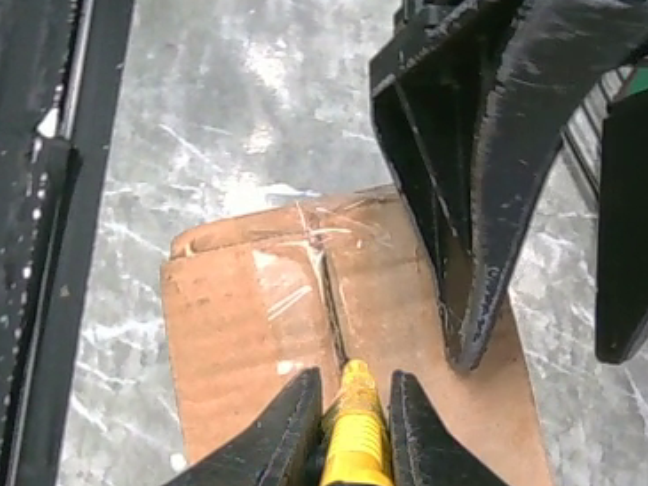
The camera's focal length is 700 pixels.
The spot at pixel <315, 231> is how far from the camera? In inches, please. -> It's roughly 8.1 inches from the lens.
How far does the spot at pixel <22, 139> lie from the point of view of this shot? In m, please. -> The depth is 0.478 meters.
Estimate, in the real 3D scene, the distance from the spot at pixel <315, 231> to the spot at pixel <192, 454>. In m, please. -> About 0.073 meters apart.
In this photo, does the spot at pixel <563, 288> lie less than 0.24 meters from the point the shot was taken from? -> No
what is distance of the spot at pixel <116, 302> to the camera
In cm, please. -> The spot at pixel <116, 302> sits about 44.5 centimeters away.
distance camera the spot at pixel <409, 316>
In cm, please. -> Somewhere near 19.7 centimeters.
